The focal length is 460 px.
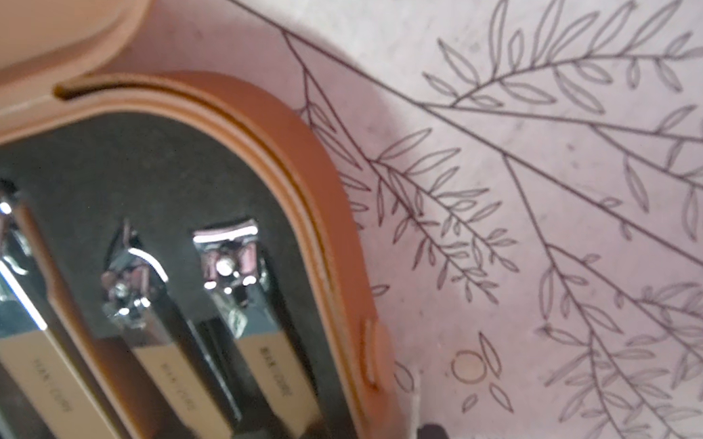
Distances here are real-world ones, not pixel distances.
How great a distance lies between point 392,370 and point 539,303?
3.1cm

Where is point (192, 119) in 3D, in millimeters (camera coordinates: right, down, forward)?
(-25, -15, 72)

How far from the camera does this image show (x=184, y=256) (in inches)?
3.38

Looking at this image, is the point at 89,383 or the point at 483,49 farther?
the point at 89,383

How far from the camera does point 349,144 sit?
0.08m

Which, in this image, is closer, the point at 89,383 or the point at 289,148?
the point at 289,148

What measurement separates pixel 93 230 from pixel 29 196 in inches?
0.48

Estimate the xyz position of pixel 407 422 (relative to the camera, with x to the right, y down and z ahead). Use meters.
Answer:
(0.013, 0.042, 0.103)

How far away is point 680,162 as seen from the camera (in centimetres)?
7.4

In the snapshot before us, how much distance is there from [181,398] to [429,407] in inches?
2.05

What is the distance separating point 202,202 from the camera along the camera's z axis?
0.08 m

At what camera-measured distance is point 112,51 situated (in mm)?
69

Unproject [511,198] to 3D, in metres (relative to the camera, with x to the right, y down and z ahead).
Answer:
(0.029, -0.004, 0.081)

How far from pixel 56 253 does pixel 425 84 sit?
75 mm

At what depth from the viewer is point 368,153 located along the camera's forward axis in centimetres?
8.3

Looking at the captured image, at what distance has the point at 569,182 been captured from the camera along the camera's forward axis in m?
0.08

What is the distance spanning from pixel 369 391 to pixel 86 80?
69mm

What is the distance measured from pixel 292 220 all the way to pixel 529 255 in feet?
0.15

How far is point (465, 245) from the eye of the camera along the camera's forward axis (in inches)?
3.39

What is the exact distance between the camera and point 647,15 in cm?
6.7
